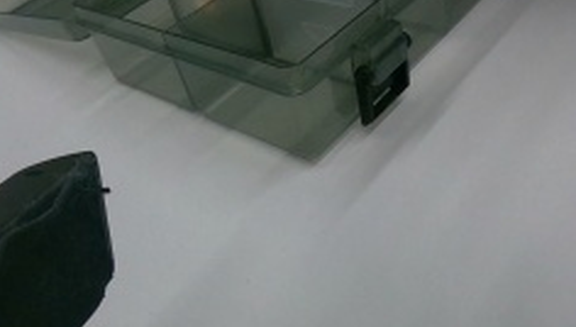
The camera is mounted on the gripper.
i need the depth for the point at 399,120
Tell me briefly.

Seen from the camera, the point at 399,120 lies at a depth of 20.4 cm.

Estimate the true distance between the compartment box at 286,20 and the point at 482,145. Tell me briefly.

The 3D distance between the compartment box at 286,20 and the point at 482,145 comes to 9.5 cm.

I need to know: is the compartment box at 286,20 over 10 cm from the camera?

yes

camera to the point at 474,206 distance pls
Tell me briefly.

The point at 474,206 is at a depth of 16.6 cm.

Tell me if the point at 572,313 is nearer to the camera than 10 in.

yes

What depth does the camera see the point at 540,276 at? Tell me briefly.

The range from the camera to the point at 540,276 is 14.3 cm.

